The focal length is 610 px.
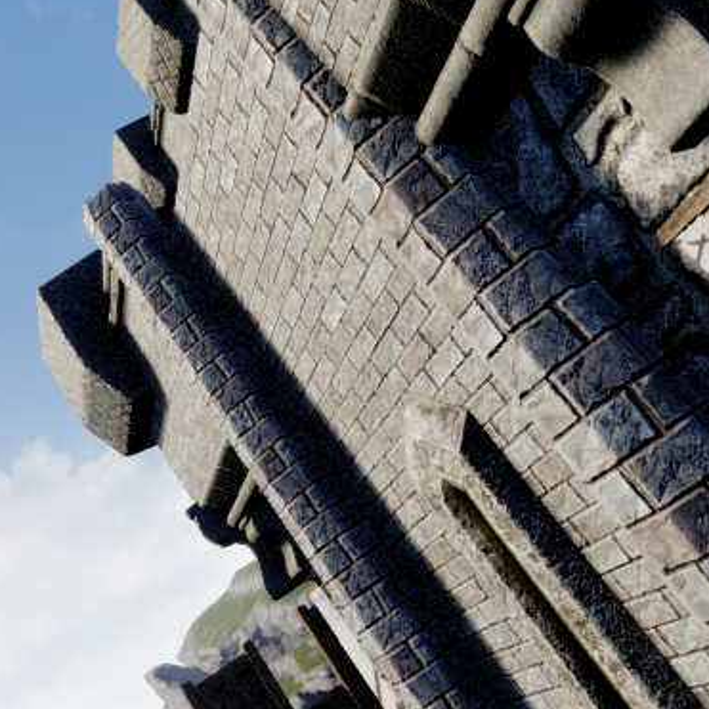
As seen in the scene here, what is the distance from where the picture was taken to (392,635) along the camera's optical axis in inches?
181

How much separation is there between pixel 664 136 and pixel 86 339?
20.4 feet

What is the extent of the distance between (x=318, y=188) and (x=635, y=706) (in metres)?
3.85

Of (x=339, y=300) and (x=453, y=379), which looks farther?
(x=339, y=300)

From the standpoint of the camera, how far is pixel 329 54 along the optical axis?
3.31 meters

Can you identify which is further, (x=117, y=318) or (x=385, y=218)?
(x=117, y=318)

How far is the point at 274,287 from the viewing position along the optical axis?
204 inches

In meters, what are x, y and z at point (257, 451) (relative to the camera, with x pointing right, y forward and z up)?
(-0.85, 5.26, -0.88)

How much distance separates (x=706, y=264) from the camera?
2402 mm

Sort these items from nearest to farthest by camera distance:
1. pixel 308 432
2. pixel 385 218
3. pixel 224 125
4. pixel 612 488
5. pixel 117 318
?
1. pixel 612 488
2. pixel 385 218
3. pixel 224 125
4. pixel 308 432
5. pixel 117 318

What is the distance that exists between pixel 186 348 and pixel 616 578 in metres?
4.04

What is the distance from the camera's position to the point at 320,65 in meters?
3.36

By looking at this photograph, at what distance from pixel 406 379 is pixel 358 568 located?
5.53 feet

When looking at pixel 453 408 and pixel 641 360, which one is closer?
pixel 641 360

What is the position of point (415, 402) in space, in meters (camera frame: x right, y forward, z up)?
(0.42, 4.26, -0.36)

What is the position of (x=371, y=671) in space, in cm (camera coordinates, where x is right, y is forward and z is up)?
(16, 556, -308)

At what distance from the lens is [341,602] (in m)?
4.89

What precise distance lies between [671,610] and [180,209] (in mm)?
5164

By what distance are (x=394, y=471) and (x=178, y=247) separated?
3245 mm

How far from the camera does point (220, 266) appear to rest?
575cm

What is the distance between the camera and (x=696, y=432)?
2486 mm

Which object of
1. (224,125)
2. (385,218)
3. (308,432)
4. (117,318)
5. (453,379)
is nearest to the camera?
(385,218)

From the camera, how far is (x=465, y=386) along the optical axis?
3.86 metres
